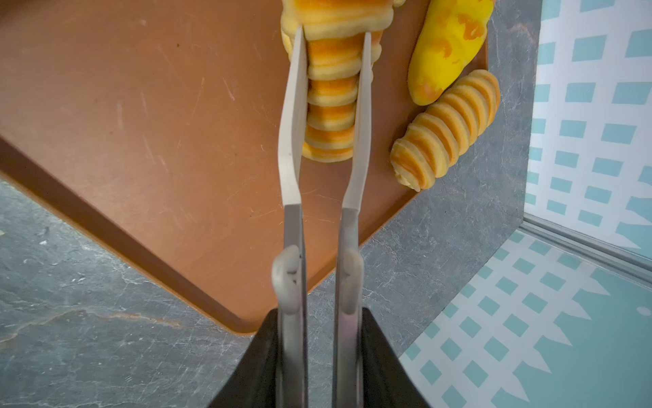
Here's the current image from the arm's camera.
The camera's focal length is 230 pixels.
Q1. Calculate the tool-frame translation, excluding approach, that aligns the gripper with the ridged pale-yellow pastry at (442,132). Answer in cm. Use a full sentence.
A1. To center the ridged pale-yellow pastry at (442,132) on the tool axis, the gripper moves 12.4 cm to the right and 3.8 cm up.

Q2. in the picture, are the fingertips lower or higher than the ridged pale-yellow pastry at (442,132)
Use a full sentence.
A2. In the picture, the fingertips appear lower than the ridged pale-yellow pastry at (442,132).

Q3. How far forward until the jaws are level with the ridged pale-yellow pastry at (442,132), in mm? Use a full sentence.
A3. The axial distance from the jaws to the ridged pale-yellow pastry at (442,132) is 165 mm.

